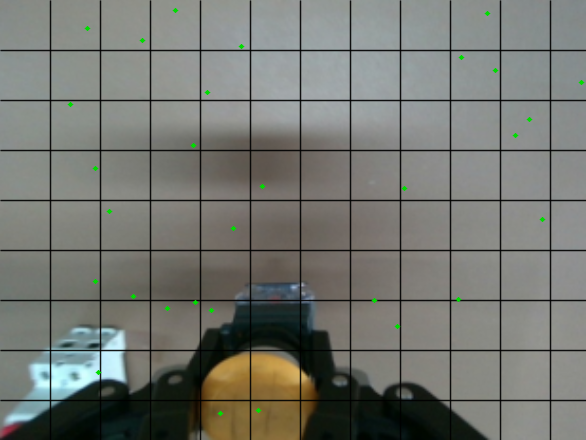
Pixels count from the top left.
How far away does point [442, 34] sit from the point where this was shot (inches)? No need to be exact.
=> 8
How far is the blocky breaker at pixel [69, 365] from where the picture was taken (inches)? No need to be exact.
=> 8
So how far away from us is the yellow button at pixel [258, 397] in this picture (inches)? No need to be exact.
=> 4
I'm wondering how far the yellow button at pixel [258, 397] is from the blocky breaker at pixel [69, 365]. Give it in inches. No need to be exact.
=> 6
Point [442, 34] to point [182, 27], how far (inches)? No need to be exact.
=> 6
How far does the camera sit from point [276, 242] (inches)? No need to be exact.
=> 9
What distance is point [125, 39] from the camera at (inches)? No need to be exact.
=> 8
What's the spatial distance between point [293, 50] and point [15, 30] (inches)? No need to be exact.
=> 6
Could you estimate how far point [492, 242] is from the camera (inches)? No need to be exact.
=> 9
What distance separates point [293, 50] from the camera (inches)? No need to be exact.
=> 8
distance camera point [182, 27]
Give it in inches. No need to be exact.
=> 8
